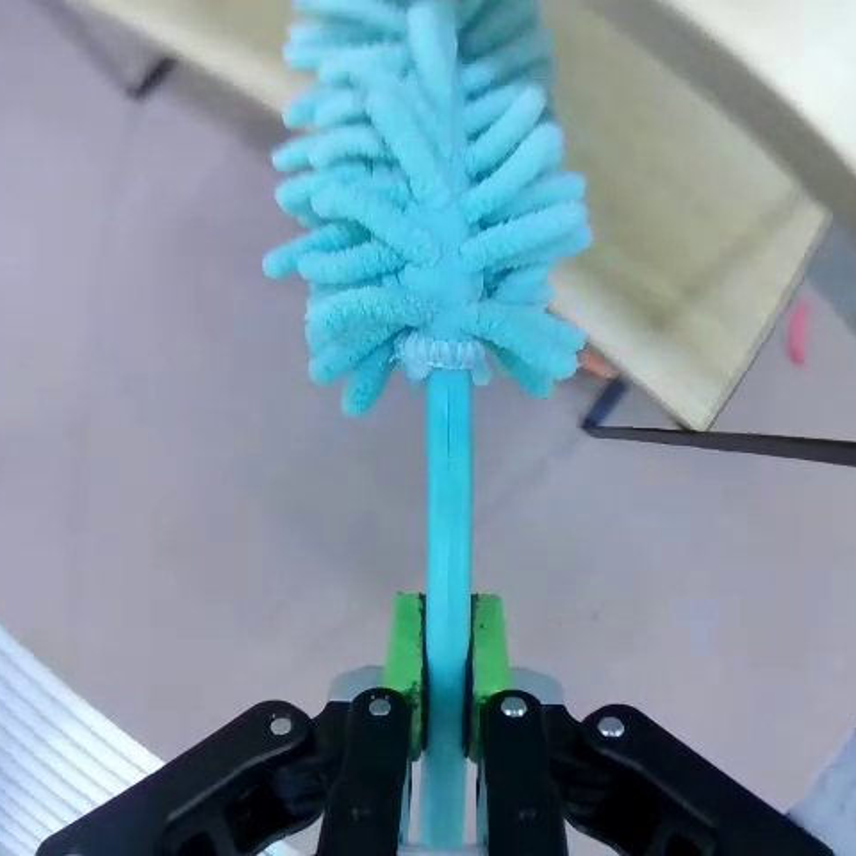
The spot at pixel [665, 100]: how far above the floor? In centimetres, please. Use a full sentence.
Measured up from the floor, the spot at pixel [665, 100] is at 16.0 cm.
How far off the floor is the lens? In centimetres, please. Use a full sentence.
The lens's height over the floor is 41.8 cm.
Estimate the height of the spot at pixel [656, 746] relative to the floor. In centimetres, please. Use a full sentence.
Relative to the floor, the height of the spot at pixel [656, 746] is 33.0 cm.
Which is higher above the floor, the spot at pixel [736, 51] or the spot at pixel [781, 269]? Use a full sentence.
The one that's higher is the spot at pixel [736, 51].
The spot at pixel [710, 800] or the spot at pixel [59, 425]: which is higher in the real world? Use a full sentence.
Of the spot at pixel [710, 800] and the spot at pixel [59, 425], the spot at pixel [710, 800] is higher.
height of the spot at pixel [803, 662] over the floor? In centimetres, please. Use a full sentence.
The spot at pixel [803, 662] is 0.0 cm above the floor.
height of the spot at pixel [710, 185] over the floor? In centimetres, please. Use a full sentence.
Measured up from the floor, the spot at pixel [710, 185] is at 16.1 cm.
